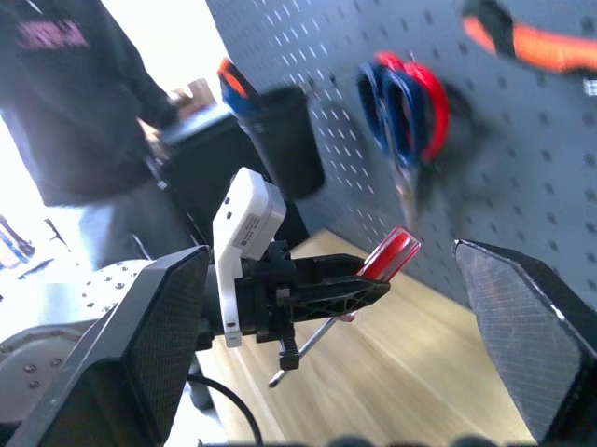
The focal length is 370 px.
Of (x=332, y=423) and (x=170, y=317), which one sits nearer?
(x=170, y=317)

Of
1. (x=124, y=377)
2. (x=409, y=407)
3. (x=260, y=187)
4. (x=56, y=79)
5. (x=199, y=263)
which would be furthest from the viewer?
(x=56, y=79)

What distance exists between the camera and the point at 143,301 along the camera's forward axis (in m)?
0.073

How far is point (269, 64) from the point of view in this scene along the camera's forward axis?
0.543 metres

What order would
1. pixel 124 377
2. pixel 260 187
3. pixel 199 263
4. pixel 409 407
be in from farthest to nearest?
pixel 409 407 → pixel 260 187 → pixel 199 263 → pixel 124 377

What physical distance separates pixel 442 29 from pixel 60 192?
37.37 inches

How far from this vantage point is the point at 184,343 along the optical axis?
0.085 m

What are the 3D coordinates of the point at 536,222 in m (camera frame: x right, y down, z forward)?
(0.192, -0.003, 0.288)

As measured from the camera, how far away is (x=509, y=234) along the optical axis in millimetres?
320

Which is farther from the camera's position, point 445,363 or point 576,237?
point 445,363

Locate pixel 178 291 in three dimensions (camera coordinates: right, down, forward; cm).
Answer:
(-2.7, 1.5, 8.4)

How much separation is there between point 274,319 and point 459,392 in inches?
7.89

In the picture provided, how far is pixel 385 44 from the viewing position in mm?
321

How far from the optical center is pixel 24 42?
822 millimetres

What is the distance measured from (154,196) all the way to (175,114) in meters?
0.243

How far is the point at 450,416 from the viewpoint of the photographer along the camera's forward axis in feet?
1.031

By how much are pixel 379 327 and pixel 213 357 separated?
234 millimetres

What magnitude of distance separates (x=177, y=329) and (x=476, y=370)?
1.118ft

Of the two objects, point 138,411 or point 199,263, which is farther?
point 199,263

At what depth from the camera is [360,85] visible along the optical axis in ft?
1.046

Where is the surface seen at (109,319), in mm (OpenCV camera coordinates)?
(-35, 18, 69)

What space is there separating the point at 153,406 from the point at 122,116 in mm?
989

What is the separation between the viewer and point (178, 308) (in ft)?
0.273
